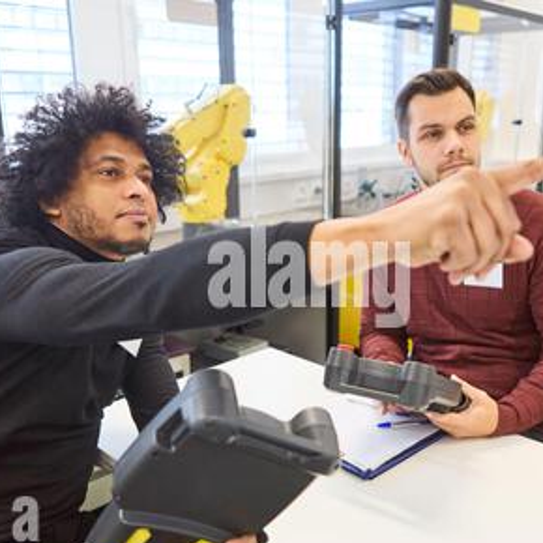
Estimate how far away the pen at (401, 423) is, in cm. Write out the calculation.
Opposite edges: (376, 426), (425, 420)
True span parallel to the image plane ~ 10.0 cm
Span in pixels = sqrt((425 - 376)**2 + (426 - 420)**2) = 49 px
Focal length ~ 630 px
Depth = focal length * true span / span in pixels = 630 * 10.0 / 49 = 128.6 cm
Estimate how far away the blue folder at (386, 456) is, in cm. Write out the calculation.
Opposite edges: (347, 472), (426, 426)
True span parallel to the image plane ~ 16.6 cm
Span in pixels = sqrt((426 - 347)**2 + (472 - 426)**2) = 91 px
Depth = focal length * true span / span in pixels = 630 * 16.6 / 91 = 114.9 cm
